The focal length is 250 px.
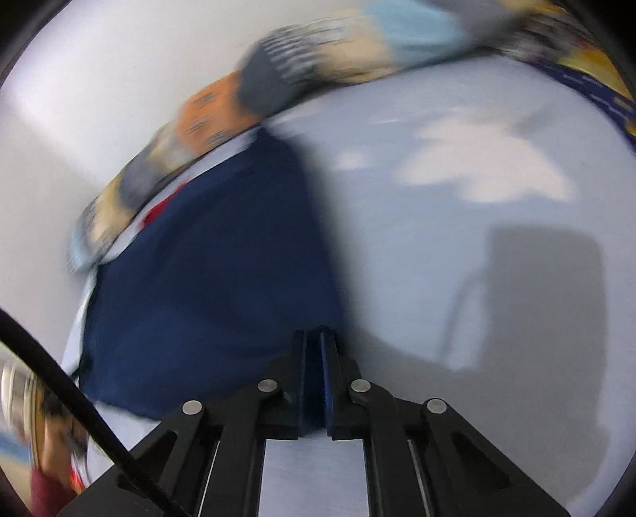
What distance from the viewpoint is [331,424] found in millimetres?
64

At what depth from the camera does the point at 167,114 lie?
76.4 cm

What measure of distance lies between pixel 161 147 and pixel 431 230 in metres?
0.590

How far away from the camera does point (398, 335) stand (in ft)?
0.434

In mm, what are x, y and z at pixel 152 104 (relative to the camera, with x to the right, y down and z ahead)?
(-712, -738, 698)

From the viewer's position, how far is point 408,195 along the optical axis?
0.576 ft

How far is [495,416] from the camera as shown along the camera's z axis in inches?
3.28

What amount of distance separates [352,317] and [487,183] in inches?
5.79

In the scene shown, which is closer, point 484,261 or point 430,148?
point 484,261

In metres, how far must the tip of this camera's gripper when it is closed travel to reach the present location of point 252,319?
0.048

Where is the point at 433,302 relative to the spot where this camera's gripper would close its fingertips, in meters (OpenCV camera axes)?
(0.069, -0.019, 0.002)

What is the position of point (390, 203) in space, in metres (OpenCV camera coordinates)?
(0.060, -0.054, 0.180)

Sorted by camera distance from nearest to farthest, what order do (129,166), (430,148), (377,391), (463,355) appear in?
(377,391)
(463,355)
(430,148)
(129,166)

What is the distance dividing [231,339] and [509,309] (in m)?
0.174

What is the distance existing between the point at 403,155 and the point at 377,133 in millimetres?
60

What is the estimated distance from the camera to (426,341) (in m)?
0.122

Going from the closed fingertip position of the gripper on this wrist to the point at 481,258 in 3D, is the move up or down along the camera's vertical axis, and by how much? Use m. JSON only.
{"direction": "up", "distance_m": 0.045}

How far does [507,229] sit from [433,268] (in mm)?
62

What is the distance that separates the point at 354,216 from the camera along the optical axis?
0.191 m

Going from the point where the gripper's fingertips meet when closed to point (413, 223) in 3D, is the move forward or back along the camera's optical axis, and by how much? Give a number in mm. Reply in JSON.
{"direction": "forward", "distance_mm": 32}

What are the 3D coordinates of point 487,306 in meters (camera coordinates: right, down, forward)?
(0.099, 0.019, 0.113)

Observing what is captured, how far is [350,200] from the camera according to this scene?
0.661ft

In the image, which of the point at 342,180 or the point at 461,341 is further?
the point at 342,180

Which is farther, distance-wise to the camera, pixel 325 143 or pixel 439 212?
pixel 325 143

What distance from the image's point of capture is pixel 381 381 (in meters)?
0.124

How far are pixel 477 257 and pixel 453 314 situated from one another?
41mm

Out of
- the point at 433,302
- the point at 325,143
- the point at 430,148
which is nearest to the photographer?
the point at 433,302
